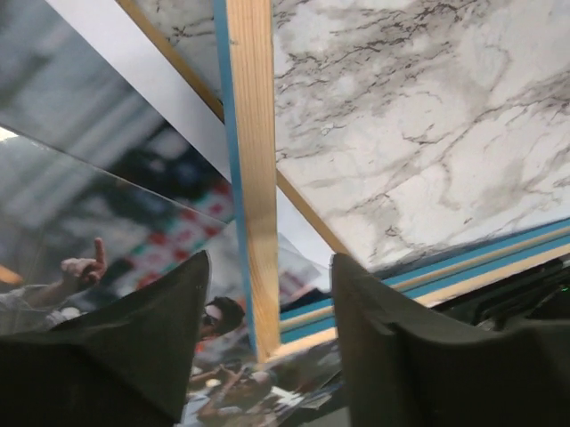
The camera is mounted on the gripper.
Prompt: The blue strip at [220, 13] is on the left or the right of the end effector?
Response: left

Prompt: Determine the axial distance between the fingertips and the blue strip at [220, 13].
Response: 0.058 meters

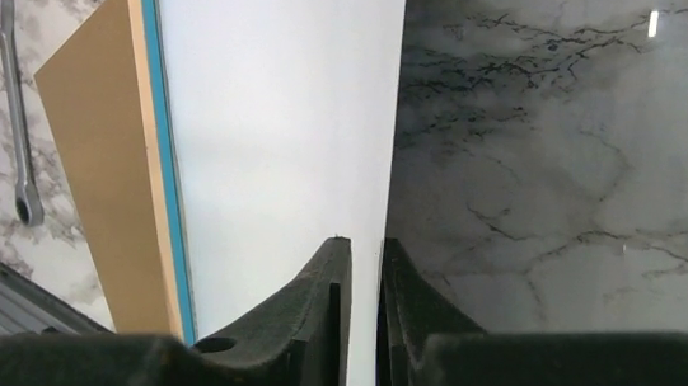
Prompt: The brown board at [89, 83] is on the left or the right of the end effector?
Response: left

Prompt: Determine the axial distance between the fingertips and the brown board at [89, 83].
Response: 0.234 meters

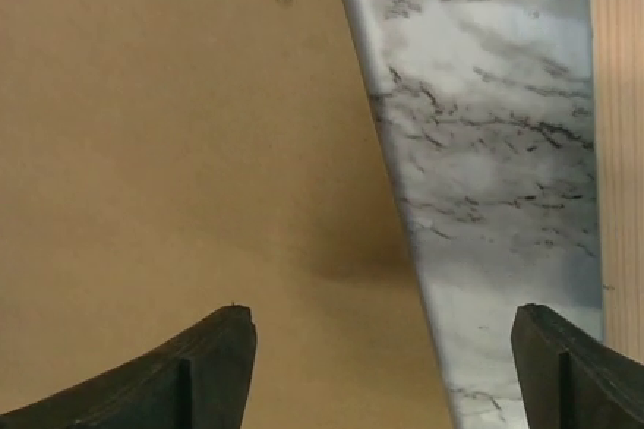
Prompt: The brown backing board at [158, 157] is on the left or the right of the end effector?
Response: left

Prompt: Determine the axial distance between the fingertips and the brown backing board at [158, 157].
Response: 0.046 meters

